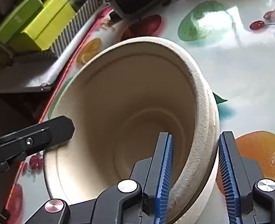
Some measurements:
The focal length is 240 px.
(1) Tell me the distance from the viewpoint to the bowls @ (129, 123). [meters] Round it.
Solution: Maybe 0.20 m.
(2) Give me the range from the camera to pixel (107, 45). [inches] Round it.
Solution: I'd estimate 17 in.
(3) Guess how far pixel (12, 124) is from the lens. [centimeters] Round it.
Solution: It's about 112 cm away.
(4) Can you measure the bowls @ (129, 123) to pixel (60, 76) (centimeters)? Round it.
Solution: I'd say 42 cm.
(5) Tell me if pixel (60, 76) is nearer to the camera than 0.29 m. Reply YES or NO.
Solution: NO.
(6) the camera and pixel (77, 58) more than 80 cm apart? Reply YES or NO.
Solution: NO.
